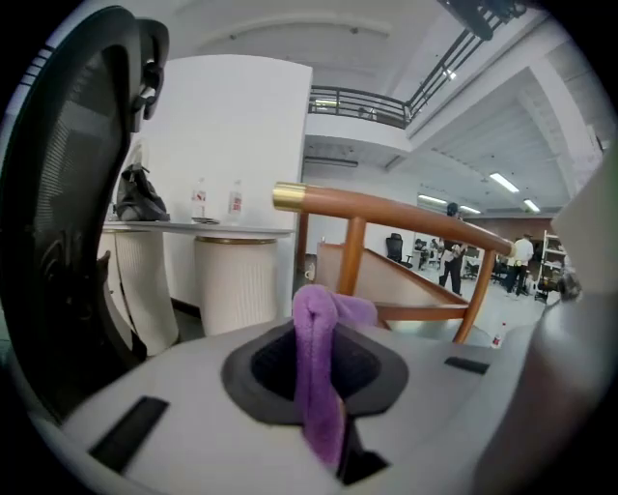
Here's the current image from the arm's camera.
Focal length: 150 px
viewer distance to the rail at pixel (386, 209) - 0.13 m.
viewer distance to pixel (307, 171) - 3.35 m.
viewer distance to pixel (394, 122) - 2.05 m.
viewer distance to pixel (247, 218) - 0.80 m.
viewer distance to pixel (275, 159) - 0.76 m.
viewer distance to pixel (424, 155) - 1.98 m.
